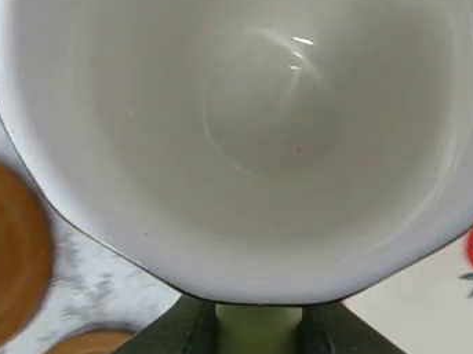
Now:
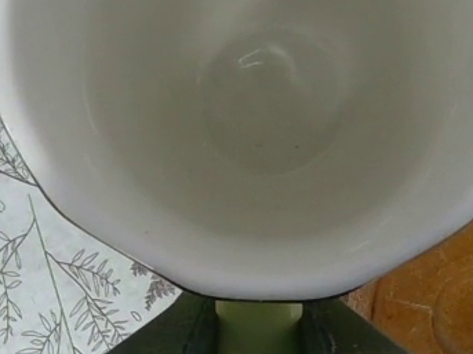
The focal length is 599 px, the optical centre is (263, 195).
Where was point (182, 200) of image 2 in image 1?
moved
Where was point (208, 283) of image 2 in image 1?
moved
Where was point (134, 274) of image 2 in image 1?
out of view
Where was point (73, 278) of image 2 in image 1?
out of view
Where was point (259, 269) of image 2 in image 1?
moved
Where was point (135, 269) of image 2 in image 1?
out of view
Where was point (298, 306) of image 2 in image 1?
on the gripper
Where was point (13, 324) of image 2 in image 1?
out of view
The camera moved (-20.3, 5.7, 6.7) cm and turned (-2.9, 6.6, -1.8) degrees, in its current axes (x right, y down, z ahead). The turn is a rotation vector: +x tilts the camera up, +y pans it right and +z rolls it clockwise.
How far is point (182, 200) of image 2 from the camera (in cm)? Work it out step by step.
Same point in image 1: it moved, so can't triangulate
Depth by eye ≈ 10.1 cm
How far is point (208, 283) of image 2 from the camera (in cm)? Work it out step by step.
Same point in image 1: it moved, so can't triangulate
Depth by eye ≈ 9.0 cm
